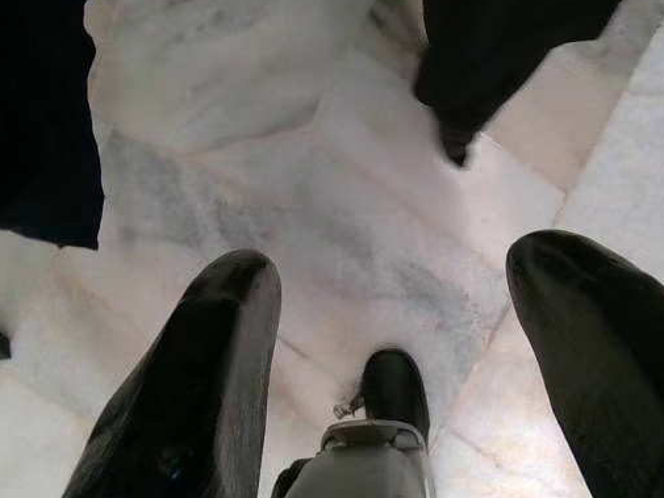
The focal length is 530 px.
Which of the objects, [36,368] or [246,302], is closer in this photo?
[246,302]

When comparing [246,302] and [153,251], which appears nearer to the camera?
[246,302]

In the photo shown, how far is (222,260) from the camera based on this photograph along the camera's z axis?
92 mm

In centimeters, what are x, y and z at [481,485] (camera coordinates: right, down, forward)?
(17.3, 27.2, 59.8)

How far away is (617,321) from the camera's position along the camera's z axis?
0.067m

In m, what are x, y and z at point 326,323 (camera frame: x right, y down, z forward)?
(-0.005, 0.089, 0.633)

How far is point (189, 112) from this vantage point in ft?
2.200

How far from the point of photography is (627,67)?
0.606 meters

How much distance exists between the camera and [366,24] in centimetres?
64.0

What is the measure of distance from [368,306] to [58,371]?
1.350 feet

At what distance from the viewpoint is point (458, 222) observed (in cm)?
61.5

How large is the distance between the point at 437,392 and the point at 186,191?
391 millimetres

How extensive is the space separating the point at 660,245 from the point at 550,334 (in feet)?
1.993

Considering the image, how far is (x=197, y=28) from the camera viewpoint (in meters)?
0.674

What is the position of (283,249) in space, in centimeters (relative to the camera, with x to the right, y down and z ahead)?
(-5.7, 0.0, 64.5)

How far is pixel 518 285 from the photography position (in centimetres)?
9.8

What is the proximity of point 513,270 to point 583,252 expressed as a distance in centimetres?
1.9

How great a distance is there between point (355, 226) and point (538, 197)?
0.213 m

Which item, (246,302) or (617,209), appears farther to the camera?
(617,209)

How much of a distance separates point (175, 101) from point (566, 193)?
19.15 inches

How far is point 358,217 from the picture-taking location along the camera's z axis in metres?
0.633
